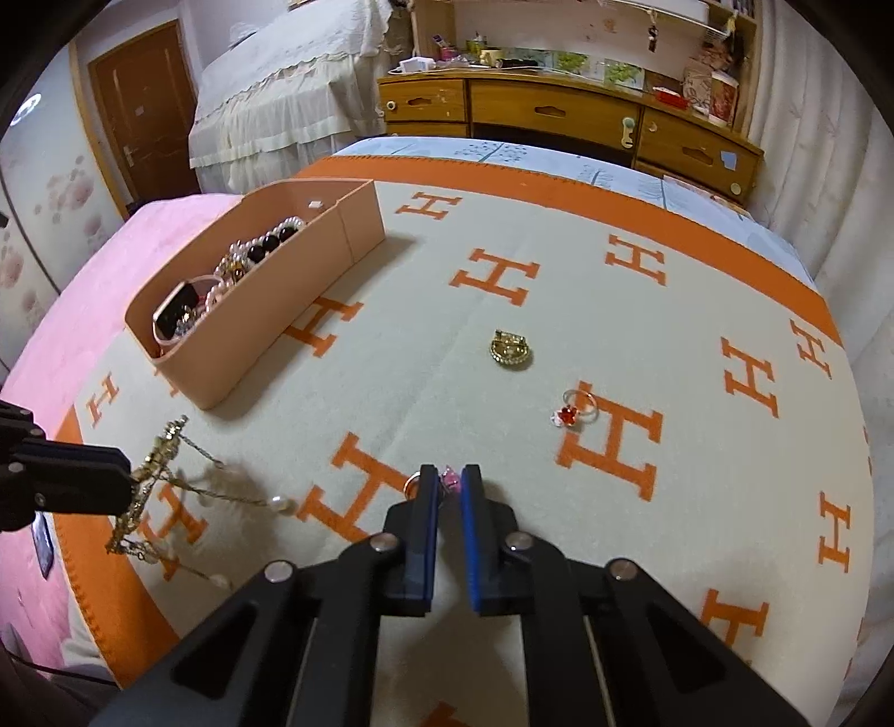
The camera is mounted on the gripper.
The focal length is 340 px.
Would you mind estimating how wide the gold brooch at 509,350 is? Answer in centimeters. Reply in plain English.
The real-world width of the gold brooch at 509,350 is close to 2.1 centimeters.
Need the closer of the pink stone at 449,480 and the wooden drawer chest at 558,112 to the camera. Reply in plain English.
Out of the pink stone at 449,480 and the wooden drawer chest at 558,112, closest to the camera is the pink stone.
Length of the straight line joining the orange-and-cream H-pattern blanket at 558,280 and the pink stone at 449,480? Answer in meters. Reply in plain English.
The distance of the orange-and-cream H-pattern blanket at 558,280 from the pink stone at 449,480 is about 0.138 meters.
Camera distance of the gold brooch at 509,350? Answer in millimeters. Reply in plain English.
From where the picture was taken, the gold brooch at 509,350 is about 163 millimeters away.
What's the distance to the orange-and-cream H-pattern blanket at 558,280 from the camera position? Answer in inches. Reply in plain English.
From where the picture was taken, the orange-and-cream H-pattern blanket at 558,280 is about 7.7 inches away.
